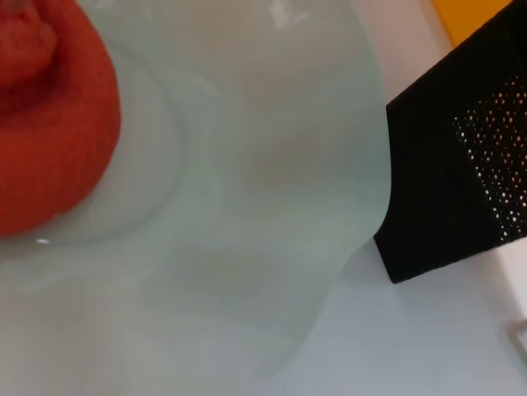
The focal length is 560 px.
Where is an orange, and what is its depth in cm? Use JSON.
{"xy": [45, 121], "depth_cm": 16.2}
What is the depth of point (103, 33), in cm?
22.9
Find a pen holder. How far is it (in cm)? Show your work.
Pixel: (482, 158)
Edges: (483, 24), (483, 251)
Size in the image = 251 - 24 = 227 px
True size: about 7.9 cm
Distance = focal length * true size / size in the image = 560 * 7.9 / 227 = 19.5 cm
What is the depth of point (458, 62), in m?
0.20
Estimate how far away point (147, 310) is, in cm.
20.1
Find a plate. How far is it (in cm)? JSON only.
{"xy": [259, 186], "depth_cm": 23.2}
